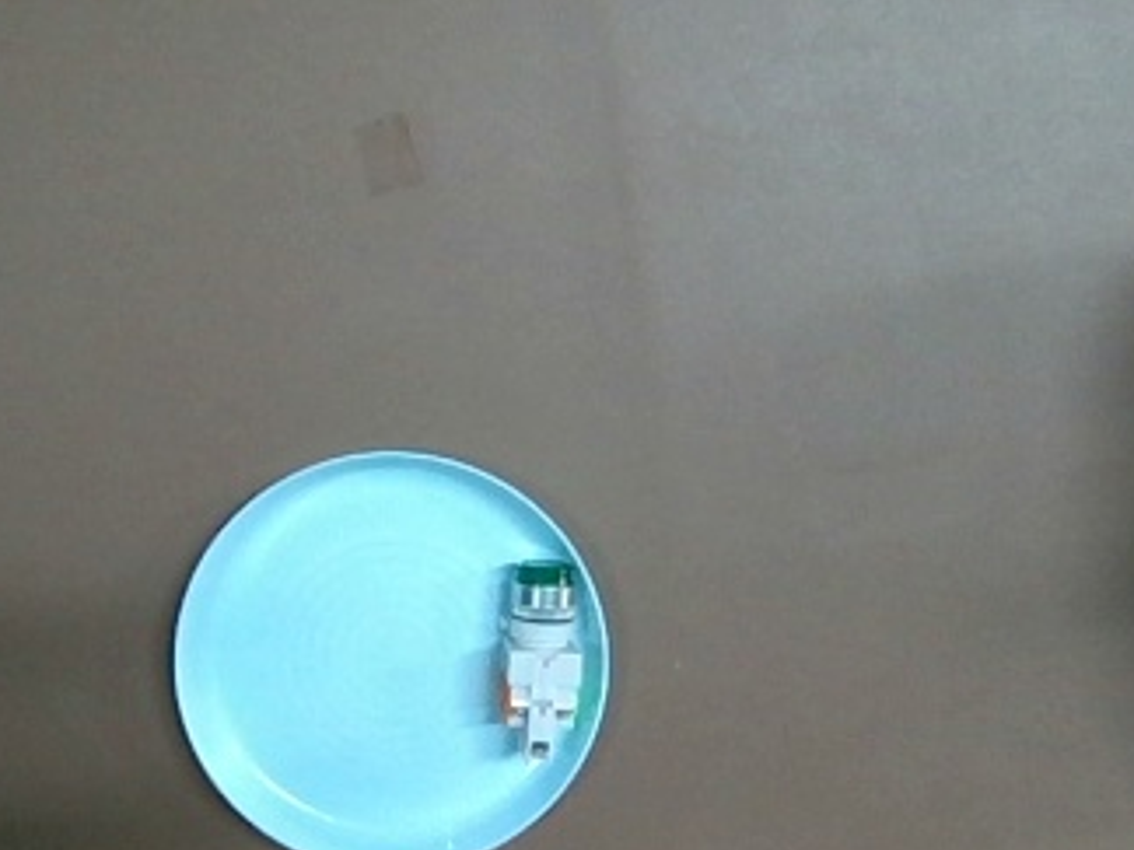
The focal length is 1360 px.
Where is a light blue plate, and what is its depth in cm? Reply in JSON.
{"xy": [341, 606], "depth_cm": 58.6}
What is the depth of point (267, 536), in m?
0.580
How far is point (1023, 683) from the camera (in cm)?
60.1
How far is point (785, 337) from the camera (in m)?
0.578
